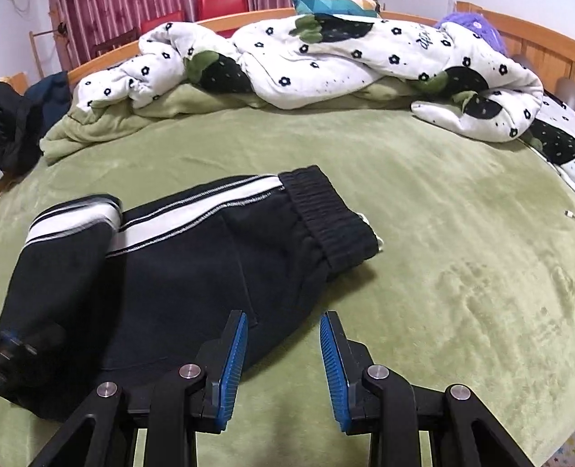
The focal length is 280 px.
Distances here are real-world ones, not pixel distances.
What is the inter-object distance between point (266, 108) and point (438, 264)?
548mm

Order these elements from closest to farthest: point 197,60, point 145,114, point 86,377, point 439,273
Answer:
1. point 86,377
2. point 439,273
3. point 197,60
4. point 145,114

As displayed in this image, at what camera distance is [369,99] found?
0.599 metres

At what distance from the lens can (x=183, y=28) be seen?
56.4 cm

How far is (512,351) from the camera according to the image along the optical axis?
7.36 inches

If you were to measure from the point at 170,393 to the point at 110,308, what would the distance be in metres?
0.241

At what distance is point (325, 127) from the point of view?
542 mm

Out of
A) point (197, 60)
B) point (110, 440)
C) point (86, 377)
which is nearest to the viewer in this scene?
point (110, 440)

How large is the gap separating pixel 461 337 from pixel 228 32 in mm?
1065

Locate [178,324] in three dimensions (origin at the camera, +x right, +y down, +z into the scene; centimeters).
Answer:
(-10.1, 8.3, 23.4)

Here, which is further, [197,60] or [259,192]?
[197,60]

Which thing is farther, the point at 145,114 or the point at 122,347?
the point at 145,114

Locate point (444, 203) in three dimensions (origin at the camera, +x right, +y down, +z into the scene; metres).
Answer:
(0.220, -0.045, 0.347)

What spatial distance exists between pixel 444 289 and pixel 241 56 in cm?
68.4

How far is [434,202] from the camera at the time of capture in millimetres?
349

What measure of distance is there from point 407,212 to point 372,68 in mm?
426

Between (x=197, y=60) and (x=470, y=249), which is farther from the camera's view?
(x=197, y=60)

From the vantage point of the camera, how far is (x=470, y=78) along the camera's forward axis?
452 millimetres

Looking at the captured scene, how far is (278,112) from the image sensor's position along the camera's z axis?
24.30 inches

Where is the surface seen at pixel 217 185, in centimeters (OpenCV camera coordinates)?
(-8.9, -6.1, 34.5)

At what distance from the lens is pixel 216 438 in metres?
0.174

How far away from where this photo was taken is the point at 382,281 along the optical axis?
10.59 inches

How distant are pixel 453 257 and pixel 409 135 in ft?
1.064
